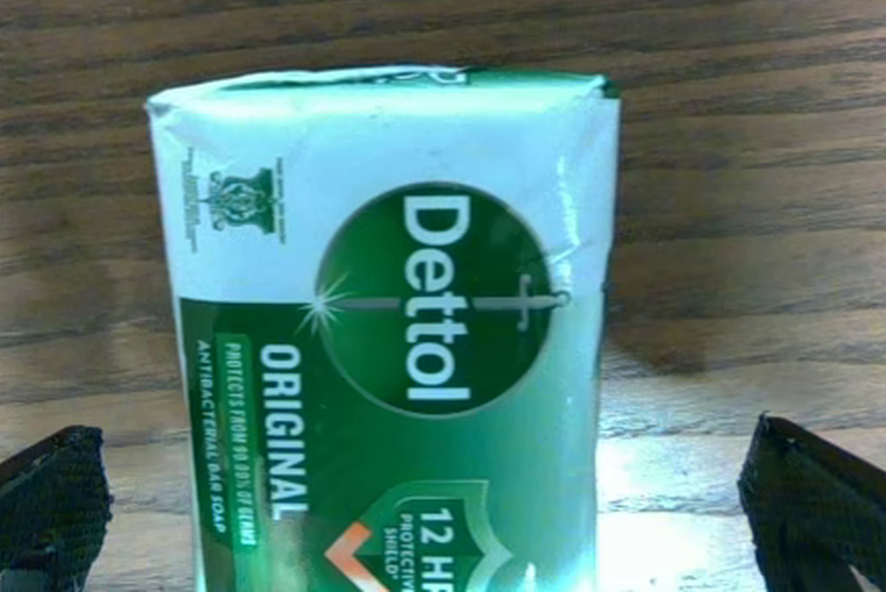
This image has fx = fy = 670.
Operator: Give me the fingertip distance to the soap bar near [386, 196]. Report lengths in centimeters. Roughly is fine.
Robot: 4
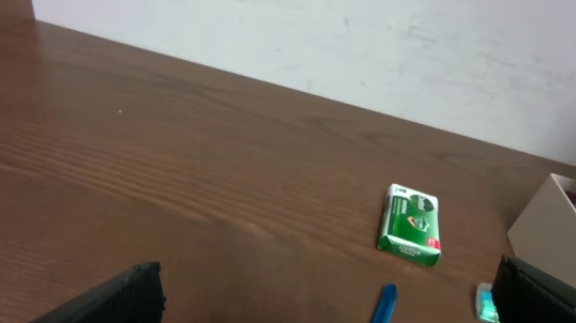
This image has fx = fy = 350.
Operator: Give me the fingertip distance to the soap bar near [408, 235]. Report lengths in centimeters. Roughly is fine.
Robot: 25
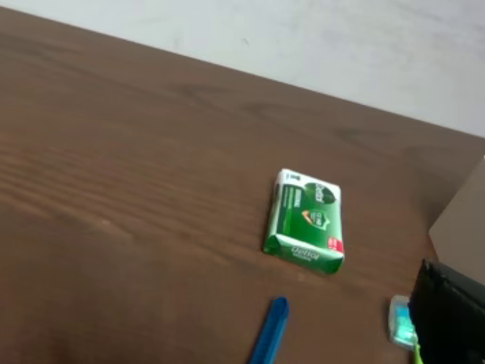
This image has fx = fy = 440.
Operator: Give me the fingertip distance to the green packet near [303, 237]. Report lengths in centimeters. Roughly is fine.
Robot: 25
